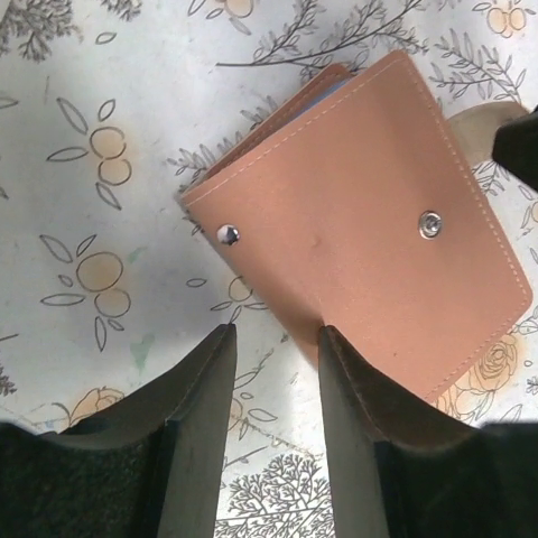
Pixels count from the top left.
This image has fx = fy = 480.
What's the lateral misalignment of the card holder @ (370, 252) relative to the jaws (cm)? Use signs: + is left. -2.9
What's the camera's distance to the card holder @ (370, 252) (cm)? 15.1
